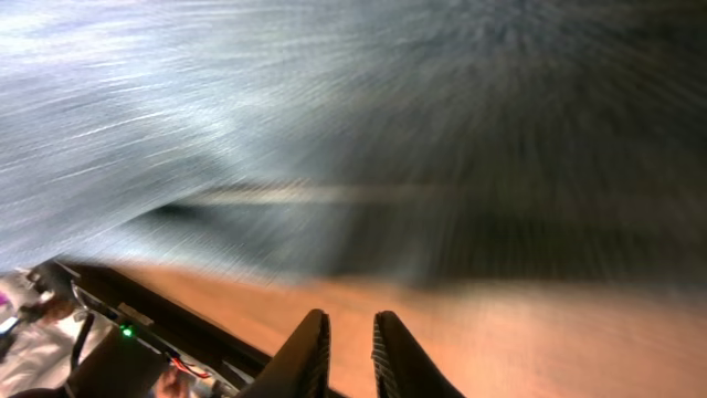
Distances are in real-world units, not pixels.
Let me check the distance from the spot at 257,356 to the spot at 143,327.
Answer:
~122 mm
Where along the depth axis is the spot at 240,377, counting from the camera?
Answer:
~284 mm
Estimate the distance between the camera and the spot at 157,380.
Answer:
~331 mm
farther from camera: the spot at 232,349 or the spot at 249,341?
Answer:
the spot at 232,349
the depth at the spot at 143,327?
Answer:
~319 mm
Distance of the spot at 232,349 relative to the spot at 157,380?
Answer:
~104 mm
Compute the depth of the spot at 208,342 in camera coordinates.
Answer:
~299 mm
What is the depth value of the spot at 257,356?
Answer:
~278 mm
